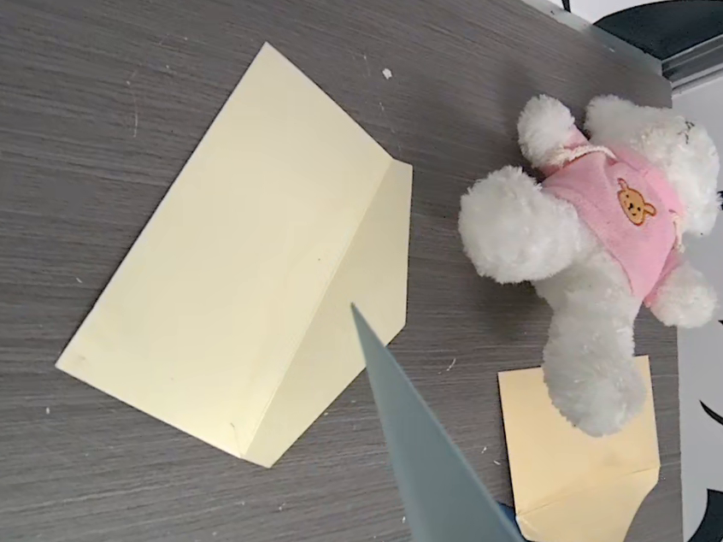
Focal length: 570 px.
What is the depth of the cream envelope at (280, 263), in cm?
35.5
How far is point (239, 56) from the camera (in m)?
0.357
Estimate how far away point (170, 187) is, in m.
0.325
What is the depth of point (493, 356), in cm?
47.1
